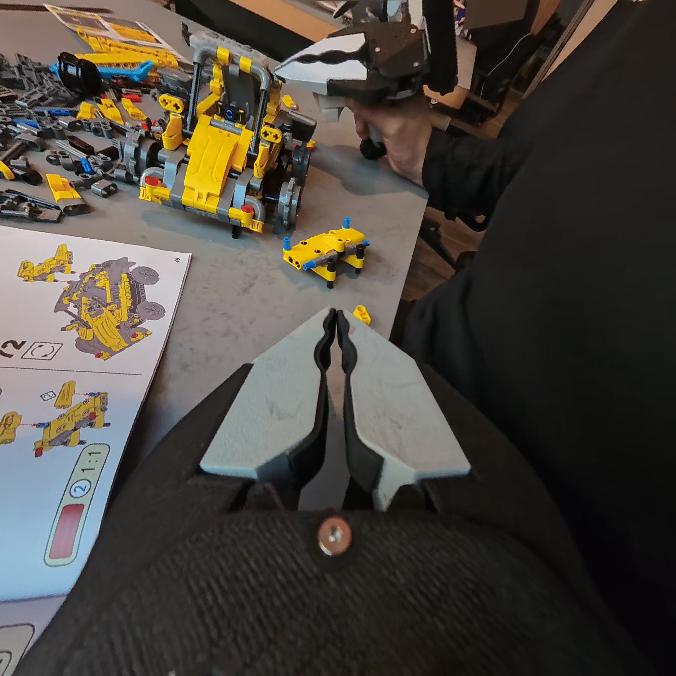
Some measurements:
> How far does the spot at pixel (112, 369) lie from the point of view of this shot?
5.5 in
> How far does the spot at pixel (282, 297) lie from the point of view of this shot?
8.2 in
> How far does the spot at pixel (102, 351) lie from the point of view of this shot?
5.7 in
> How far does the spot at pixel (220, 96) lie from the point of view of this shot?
9.7 in
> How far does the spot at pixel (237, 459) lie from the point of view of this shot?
2.6 in
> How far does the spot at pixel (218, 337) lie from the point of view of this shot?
6.8 in
